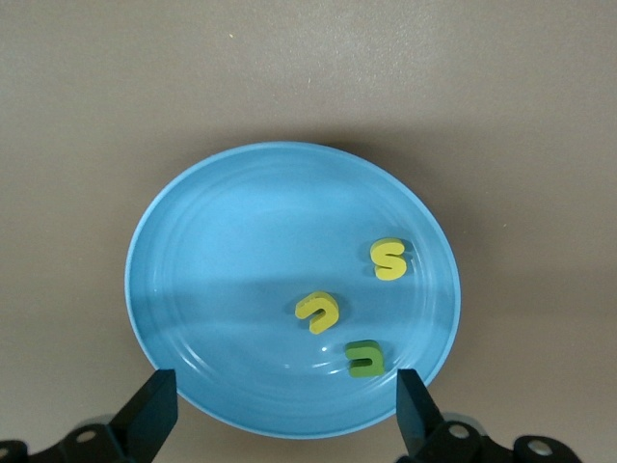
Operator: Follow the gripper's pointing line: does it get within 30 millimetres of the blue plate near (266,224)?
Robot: No.
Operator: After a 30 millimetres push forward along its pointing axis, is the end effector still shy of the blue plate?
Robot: Yes.
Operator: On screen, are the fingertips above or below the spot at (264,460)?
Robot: Above.
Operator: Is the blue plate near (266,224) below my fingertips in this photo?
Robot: No.
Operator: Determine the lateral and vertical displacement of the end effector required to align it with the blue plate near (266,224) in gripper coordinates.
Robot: 16 millimetres left, 64 millimetres up.
